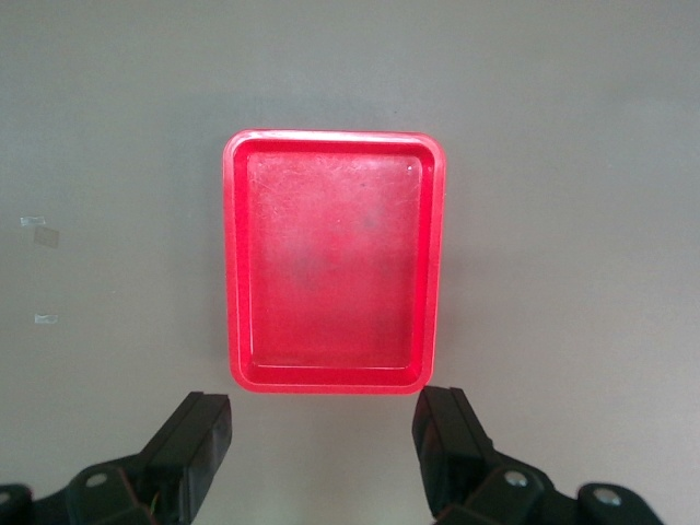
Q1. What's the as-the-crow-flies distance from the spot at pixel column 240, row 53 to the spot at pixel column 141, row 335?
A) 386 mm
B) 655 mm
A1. A

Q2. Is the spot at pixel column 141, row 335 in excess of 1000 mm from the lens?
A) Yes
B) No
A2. B

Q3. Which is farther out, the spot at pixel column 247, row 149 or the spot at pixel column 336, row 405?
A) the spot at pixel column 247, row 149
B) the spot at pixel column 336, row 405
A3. B

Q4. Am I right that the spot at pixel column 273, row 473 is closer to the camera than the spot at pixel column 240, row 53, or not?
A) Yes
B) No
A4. B

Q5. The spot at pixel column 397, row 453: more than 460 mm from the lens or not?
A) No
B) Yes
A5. B

